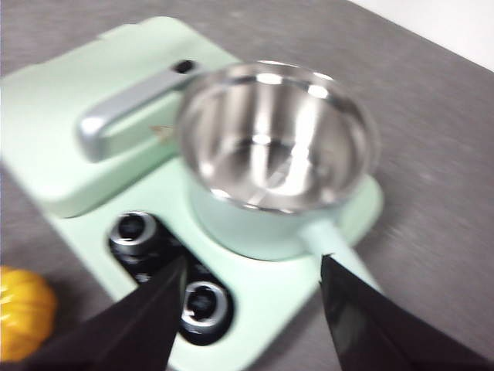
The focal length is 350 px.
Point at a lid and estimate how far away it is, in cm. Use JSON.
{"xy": [47, 97], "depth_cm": 34.3}
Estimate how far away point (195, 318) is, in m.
0.252
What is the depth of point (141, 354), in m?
0.085
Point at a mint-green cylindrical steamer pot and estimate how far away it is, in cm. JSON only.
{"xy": [279, 144], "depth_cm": 33.5}
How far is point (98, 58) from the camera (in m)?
0.385
